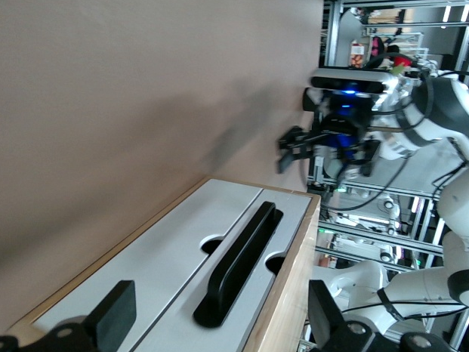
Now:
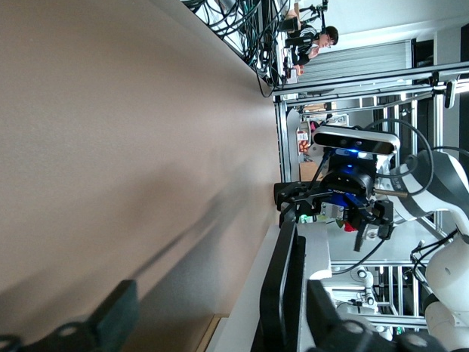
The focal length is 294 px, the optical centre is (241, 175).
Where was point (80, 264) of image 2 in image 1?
[55, 62]
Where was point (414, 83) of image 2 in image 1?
out of view
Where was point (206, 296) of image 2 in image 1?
[197, 154]
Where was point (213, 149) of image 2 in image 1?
[224, 15]
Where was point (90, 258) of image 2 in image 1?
[65, 62]
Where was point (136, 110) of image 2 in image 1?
out of view
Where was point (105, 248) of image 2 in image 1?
[82, 60]
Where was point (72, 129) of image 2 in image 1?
out of view
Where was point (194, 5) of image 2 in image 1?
out of view
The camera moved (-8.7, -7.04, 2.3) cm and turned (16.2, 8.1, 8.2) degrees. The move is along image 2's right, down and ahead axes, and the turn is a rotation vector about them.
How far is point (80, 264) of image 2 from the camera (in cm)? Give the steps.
Same point in image 1: (55, 62)
Lens distortion: small
With the camera's turn undone = (55, 62) rotated by (-16.2, -8.1, -8.2) degrees = (-6, 174)
Shift in y = 174 − 264 = -90 px
Pixels from centre = 174 − 175 = -1 px
Depth = (focal length × move down − pixels from centre × move ahead) / shift = (294 × (-7.04) − (-1) × 2.3) / (-90) = (-2069.76 − (-2.3)) / (-90) = -2067.46 / (-90) = 23.0 cm
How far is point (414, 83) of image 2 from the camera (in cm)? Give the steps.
Same point in image 1: out of view, so can't triangulate
Depth by eye ≈ 148.7 cm
